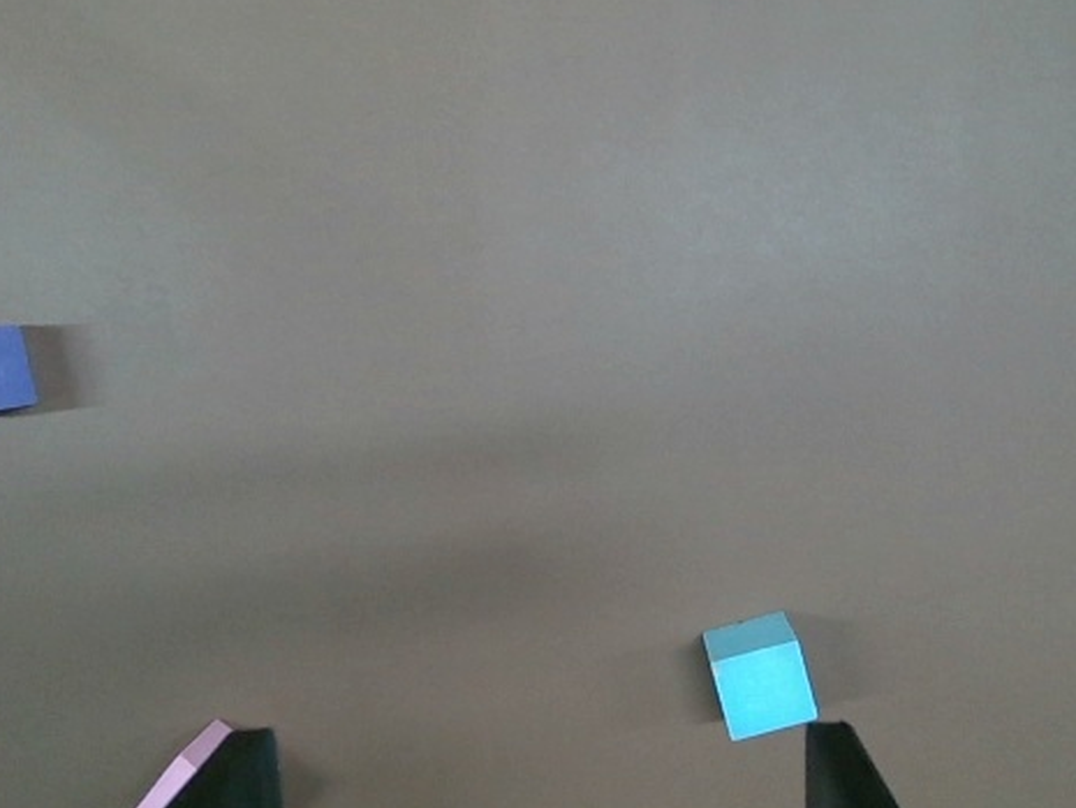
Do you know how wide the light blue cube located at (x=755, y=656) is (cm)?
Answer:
6.0
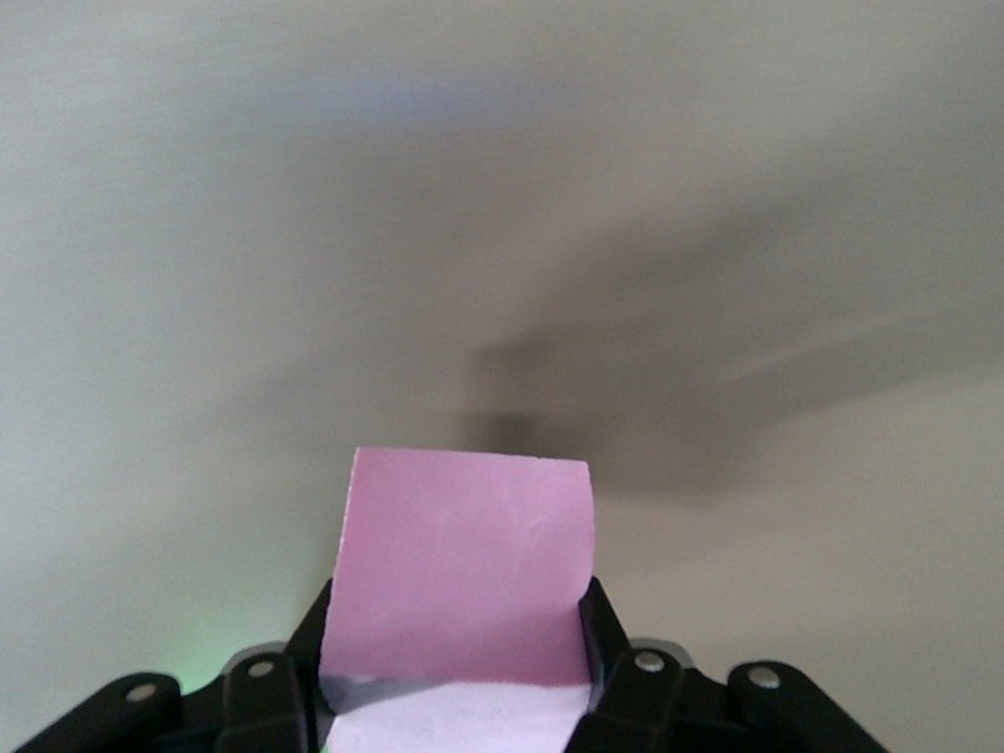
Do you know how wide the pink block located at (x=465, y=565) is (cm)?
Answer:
5.6
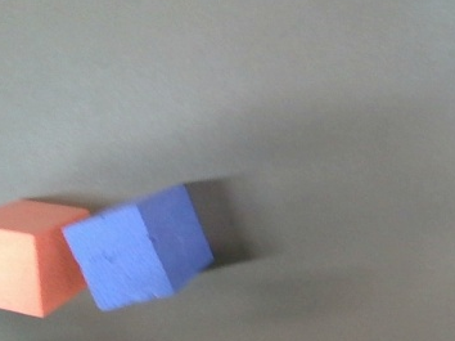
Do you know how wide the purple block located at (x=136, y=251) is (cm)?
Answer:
8.0
